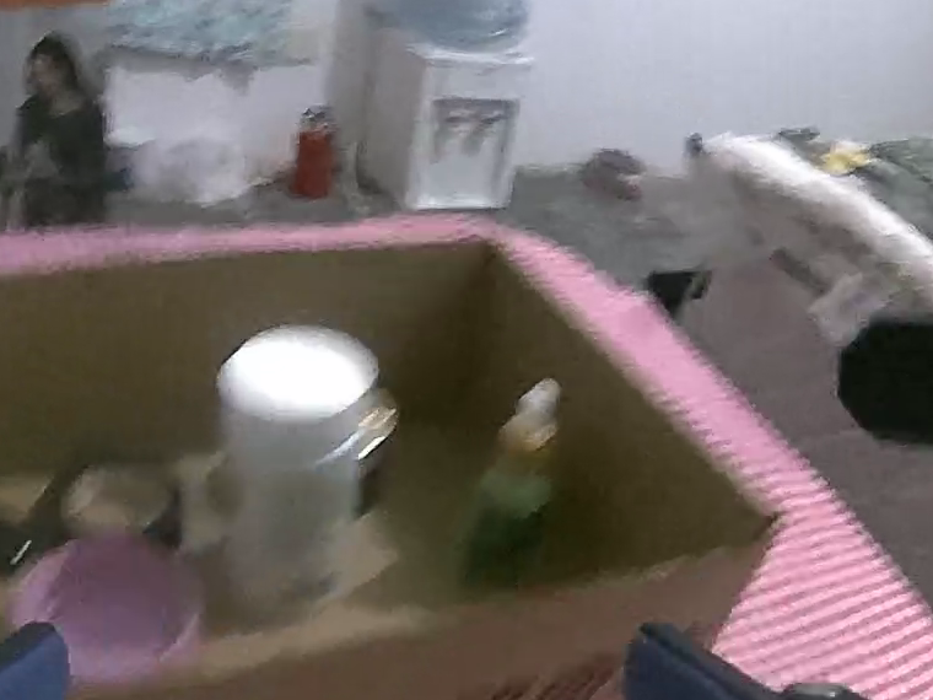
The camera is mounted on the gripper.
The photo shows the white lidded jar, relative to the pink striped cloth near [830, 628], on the left.
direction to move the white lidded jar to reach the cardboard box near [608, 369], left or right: right
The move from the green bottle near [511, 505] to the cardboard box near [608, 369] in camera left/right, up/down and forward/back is 4.0 cm right, 5.5 cm up and 0.1 cm back.
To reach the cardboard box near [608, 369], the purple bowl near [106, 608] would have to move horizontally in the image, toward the right.
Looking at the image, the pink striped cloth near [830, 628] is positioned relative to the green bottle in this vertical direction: down.
